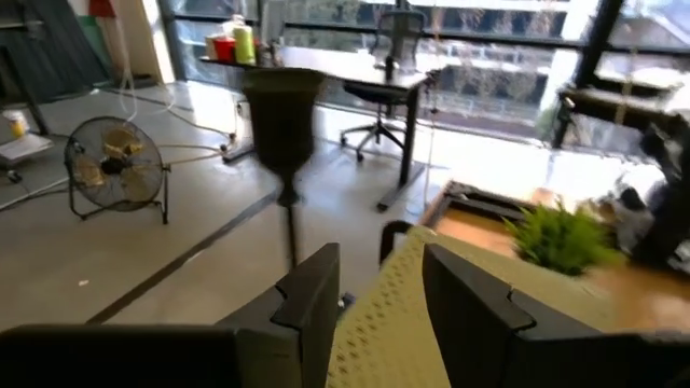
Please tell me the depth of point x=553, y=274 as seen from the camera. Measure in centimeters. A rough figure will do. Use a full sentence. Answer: Point x=553, y=274 lies at roughly 37 cm from the camera.
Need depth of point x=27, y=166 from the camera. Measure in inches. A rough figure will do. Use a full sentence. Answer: Point x=27, y=166 appears at a camera distance of 107 in.
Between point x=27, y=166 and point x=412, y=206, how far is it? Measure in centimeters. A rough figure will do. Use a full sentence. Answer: Point x=412, y=206 and point x=27, y=166 sit about 300 cm from each other.
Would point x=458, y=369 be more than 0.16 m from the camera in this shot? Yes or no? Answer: no
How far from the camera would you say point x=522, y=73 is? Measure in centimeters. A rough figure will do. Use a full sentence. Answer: Relative to the camera, point x=522, y=73 sits at a depth of 308 cm.
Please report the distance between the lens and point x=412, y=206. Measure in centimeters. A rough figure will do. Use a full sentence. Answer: From where the picture was taken, point x=412, y=206 is about 235 cm away.
